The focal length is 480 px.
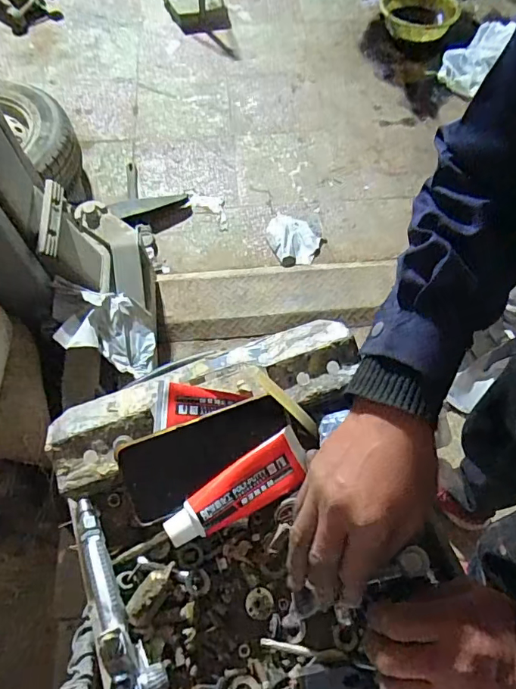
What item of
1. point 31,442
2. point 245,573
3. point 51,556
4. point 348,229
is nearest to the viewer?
point 245,573

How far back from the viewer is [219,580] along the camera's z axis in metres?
0.436

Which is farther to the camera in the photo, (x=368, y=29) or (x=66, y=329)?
(x=368, y=29)

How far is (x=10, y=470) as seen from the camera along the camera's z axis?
1174 mm

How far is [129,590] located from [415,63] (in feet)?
7.781

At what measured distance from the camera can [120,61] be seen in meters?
2.242

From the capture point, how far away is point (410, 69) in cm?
210.6

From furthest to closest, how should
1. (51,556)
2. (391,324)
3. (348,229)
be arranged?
(348,229) → (51,556) → (391,324)

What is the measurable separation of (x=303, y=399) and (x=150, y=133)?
1.815 meters

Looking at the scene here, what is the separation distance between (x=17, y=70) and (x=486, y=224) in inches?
102.20

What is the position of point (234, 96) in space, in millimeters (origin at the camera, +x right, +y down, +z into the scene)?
(-93, -1059, 2085)

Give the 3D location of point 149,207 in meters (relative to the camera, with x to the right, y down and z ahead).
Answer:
(-0.381, -0.485, 1.737)

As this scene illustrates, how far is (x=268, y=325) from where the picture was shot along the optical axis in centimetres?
154.8

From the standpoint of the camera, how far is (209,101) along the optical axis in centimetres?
207.2

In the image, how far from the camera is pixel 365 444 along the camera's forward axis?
1.166 feet

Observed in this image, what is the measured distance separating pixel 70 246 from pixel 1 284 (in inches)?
9.11

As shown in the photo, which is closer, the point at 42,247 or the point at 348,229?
the point at 42,247

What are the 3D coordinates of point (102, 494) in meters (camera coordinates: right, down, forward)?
(-0.153, 0.150, 0.481)

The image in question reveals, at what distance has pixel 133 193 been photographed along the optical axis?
6.022 feet

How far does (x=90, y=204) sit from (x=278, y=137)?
0.848 metres

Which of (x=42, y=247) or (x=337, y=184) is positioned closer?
(x=42, y=247)

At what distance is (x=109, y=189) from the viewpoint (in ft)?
6.194

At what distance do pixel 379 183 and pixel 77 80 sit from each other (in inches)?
57.21
